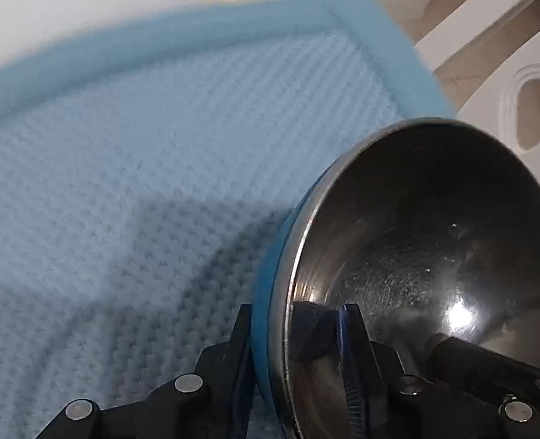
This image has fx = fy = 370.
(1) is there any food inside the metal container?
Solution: No, it looks empty.
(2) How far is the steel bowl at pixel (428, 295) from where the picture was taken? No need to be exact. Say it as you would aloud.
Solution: thirteen centimetres
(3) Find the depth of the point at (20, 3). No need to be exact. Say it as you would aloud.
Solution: sixteen centimetres
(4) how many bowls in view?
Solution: There is one bowl.
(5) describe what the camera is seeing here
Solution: A shiny metal bowl with a blue outside is tipped on its side at the right, next to black gripper parts. Behind it is a light blue textured fabric with a smooth darker blue border. Some white plastic with cutouts shows in the top right corner.
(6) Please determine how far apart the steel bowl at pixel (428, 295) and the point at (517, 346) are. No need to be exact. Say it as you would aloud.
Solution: four centimetres
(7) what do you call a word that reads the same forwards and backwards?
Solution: It's called a palindrome.
